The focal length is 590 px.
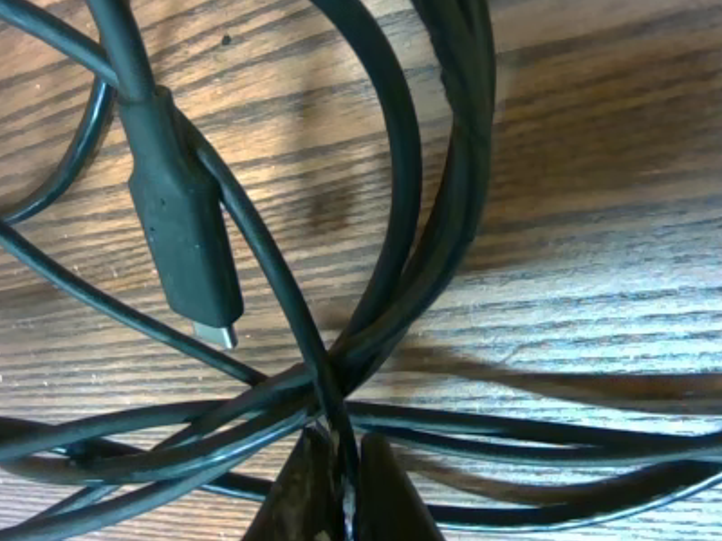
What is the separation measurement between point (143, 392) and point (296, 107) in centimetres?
9.6

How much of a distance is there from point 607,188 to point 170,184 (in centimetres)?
7.3

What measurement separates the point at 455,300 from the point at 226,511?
10.2 centimetres

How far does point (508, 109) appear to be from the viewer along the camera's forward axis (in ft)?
0.326

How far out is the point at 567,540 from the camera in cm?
13.2

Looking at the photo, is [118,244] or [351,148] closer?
[351,148]

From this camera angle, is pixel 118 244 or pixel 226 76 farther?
pixel 118 244

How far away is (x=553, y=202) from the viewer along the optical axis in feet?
0.339

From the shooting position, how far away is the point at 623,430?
0.116 meters

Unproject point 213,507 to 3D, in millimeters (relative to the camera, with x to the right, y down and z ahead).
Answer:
(-43, 69, 173)

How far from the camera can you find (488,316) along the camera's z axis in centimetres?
11.7

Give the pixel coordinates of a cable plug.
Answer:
[185,246]

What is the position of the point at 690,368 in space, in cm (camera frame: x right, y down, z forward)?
(6.0, 1.8, 10.7)

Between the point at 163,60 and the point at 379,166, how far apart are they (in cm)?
5.1

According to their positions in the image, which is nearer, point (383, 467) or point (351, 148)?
point (383, 467)

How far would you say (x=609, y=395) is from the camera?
4.51 inches

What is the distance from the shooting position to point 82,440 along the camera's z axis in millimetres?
116

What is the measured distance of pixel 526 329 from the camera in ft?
0.377
